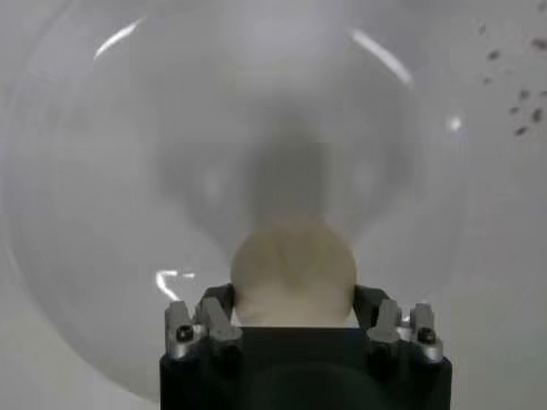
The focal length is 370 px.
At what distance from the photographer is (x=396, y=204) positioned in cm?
28.0

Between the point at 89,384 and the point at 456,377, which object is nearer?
the point at 89,384

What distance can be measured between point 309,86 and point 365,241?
0.124m

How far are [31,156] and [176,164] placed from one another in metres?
0.093

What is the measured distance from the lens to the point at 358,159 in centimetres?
27.5

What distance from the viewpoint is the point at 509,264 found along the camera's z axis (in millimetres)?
296

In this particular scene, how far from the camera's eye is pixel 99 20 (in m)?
0.237

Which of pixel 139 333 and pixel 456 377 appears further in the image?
pixel 456 377

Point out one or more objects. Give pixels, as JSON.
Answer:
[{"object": "bun", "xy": [293, 269]}]

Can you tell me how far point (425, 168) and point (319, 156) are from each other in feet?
0.268

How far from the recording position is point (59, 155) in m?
0.248

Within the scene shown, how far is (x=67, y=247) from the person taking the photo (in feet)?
0.835

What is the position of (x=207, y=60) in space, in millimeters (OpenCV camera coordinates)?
(-47, -102, 259)

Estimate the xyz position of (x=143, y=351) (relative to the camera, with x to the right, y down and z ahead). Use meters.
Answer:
(-0.095, 0.107, 0.266)

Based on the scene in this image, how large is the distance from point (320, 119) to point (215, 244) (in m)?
0.121

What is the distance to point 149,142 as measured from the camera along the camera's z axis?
261mm

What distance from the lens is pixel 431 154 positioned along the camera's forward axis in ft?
0.900
